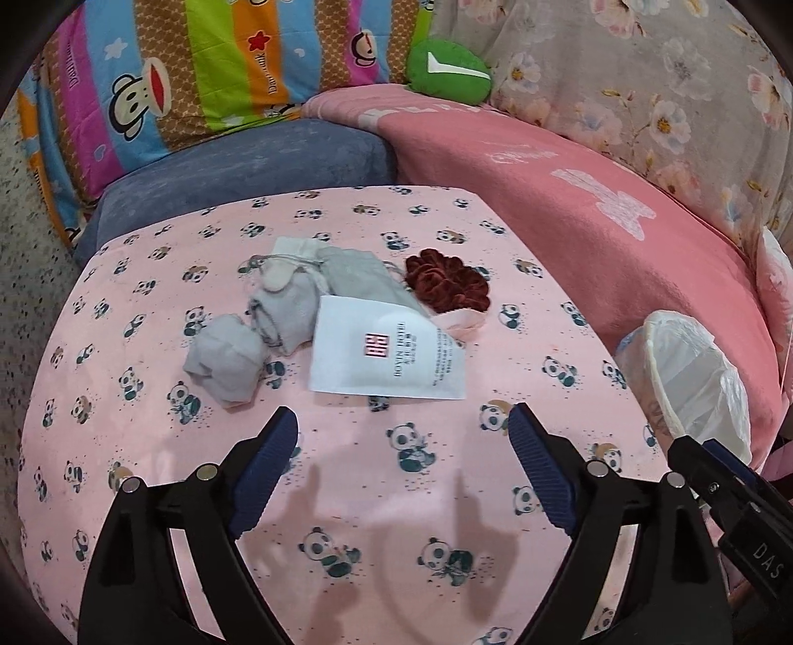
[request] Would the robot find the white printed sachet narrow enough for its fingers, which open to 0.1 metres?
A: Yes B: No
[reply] A
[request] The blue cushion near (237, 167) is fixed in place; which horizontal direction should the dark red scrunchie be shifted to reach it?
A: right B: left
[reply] B
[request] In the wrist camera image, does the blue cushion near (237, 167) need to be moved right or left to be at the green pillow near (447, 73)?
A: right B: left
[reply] A
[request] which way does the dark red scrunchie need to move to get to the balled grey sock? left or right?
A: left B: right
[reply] A
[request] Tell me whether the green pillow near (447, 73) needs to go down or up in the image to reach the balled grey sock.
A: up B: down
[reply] B
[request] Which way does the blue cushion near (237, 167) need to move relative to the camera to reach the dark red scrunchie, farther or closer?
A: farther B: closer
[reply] B
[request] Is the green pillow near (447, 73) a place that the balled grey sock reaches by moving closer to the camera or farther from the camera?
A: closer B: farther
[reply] B
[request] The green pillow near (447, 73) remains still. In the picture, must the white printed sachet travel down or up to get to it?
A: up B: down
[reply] A
